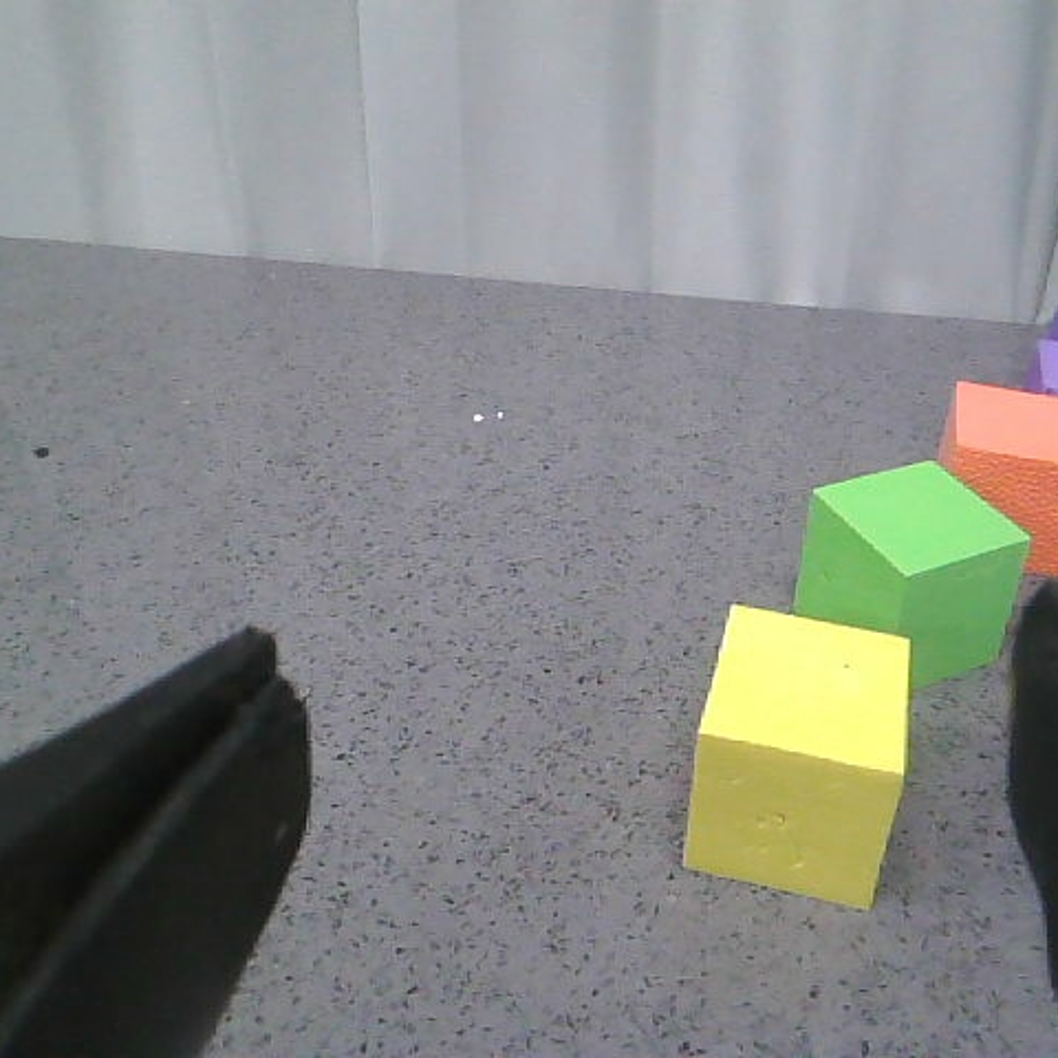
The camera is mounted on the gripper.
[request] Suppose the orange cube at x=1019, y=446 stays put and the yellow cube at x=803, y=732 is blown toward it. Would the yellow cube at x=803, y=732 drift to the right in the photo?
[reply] Yes.
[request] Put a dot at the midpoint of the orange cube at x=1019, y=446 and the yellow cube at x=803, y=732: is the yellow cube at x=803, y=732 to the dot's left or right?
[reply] Left.
